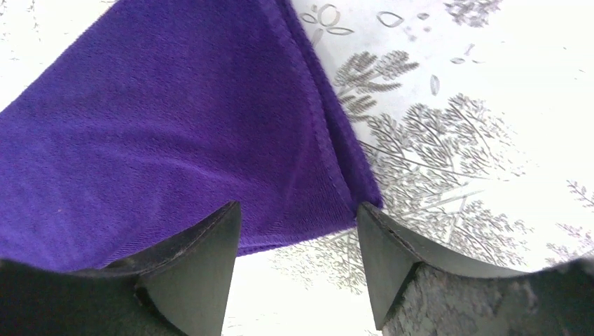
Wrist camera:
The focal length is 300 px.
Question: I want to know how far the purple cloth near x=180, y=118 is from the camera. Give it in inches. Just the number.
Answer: 6.6

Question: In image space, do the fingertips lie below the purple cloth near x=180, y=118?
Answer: yes

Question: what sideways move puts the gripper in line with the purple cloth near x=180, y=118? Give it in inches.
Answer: 2.6 left

